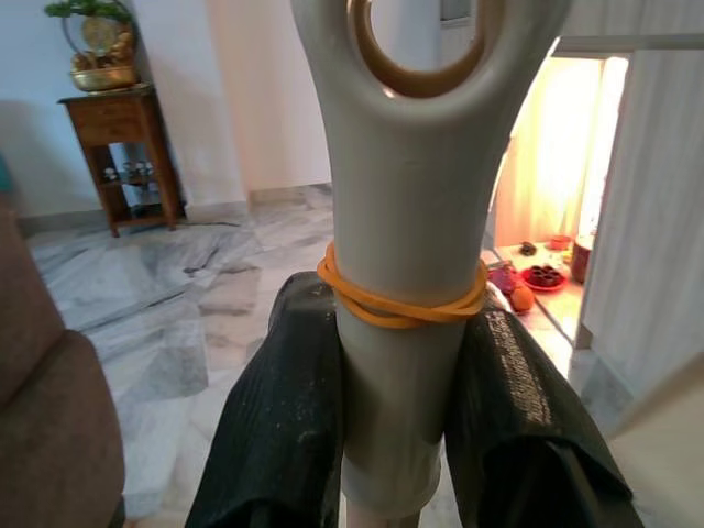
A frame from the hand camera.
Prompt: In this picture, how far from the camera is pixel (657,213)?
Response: 89.9 centimeters

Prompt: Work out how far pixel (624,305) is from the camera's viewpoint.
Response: 103.8 centimeters

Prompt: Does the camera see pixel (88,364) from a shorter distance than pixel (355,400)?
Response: no

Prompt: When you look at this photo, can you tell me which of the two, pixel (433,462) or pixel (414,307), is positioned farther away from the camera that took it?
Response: pixel (433,462)

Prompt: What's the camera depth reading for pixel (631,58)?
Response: 93.9 centimeters

